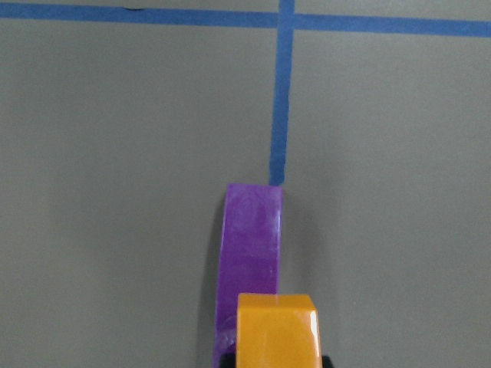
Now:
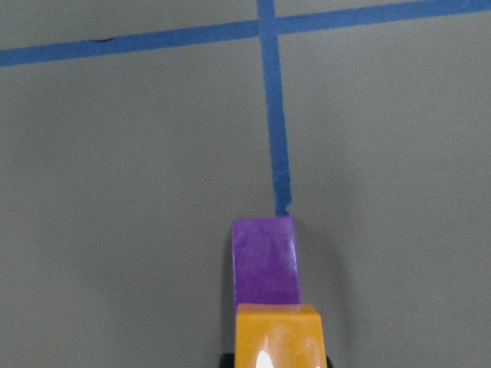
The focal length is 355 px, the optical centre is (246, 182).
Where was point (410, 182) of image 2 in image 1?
[392, 180]
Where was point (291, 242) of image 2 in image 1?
[278, 214]
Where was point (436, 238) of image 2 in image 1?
[408, 233]
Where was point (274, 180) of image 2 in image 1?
[271, 160]
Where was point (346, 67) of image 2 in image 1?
[351, 68]
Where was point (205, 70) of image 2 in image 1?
[223, 51]
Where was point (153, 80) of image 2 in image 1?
[175, 53]
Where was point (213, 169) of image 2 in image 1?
[217, 142]
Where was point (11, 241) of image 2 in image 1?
[22, 181]
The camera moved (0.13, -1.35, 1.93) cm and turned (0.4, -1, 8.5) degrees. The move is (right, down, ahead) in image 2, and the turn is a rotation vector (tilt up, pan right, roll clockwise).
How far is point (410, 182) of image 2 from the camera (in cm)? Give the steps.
Match in image 1: (392, 180)
Lens distortion: small
Corrected for the turn = (392, 180) rotated by (-0.4, 1, -8.5) degrees = (398, 160)
Disparity in y = 160 - 182 = -22 px
Pixels from centre = 160 - 182 = -22 px
Depth = (focal length * move down - pixels from centre * move ahead) / disparity = (355 * (-1.35) - (-22) * 1.93) / (-22) = (-479.25 - (-42.46)) / (-22) = -436.79 / (-22) = 19.9 cm
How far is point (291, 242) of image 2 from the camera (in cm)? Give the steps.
Match in image 1: (278, 214)
Lens distortion: small
Corrected for the turn = (278, 214) rotated by (-0.4, 1, -8.5) degrees = (289, 211)
Disparity in y = 211 - 242 = -31 px
Pixels from centre = 211 - 182 = 29 px
Depth = (focal length * move down - pixels from centre * move ahead) / disparity = (355 * (-1.35) - 29 * 1.93) / (-31) = (-479.25 - 55.97) / (-31) = -535.22 / (-31) = 17.3 cm
